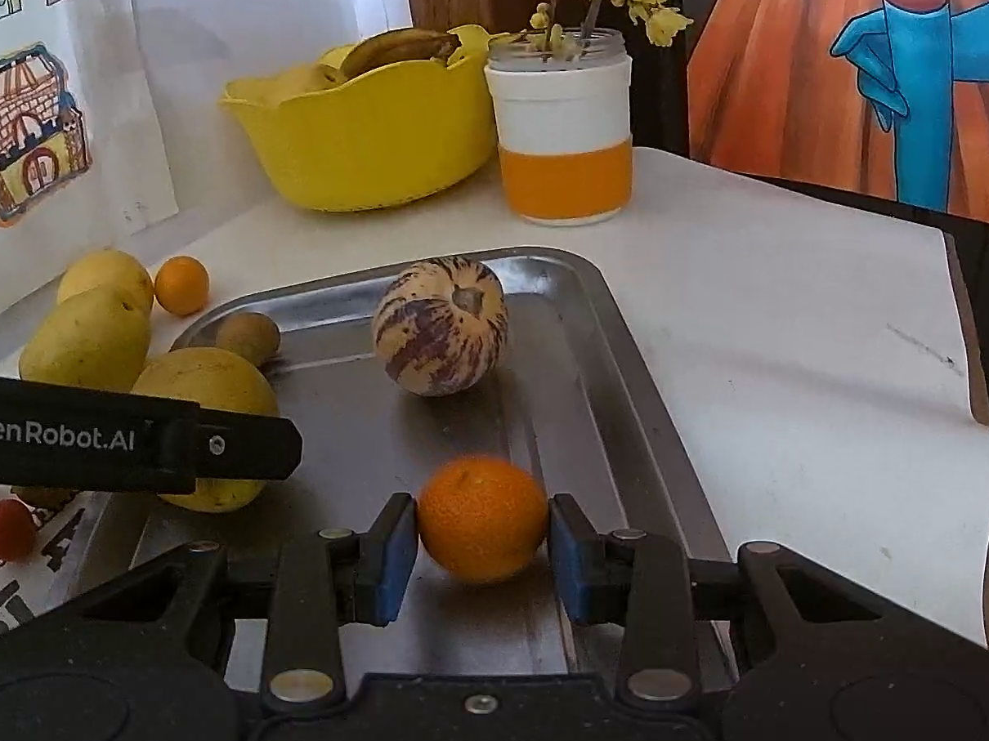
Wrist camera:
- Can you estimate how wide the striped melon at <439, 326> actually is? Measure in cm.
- 4.9 centimeters
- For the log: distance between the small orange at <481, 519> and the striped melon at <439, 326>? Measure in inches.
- 3.5 inches
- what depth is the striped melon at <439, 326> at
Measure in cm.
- 20.4 centimeters
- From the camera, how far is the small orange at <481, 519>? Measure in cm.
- 13.1 centimeters
